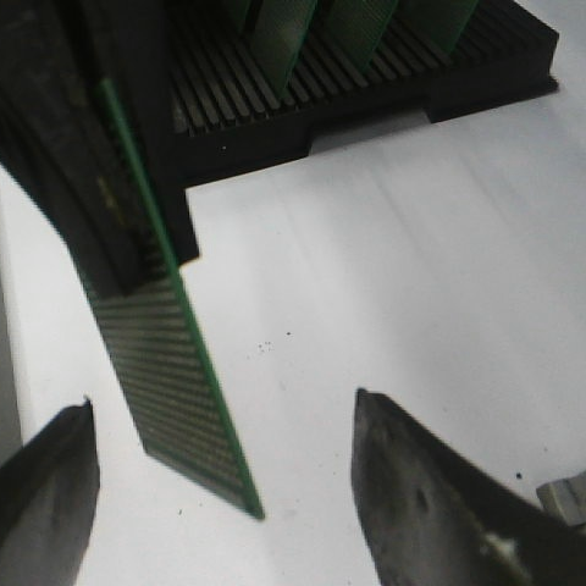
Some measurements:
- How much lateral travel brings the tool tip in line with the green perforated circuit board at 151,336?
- left 1.6 cm
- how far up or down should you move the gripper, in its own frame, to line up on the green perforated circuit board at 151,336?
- up 1.5 cm
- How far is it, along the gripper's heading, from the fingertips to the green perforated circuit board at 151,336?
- 1.6 cm
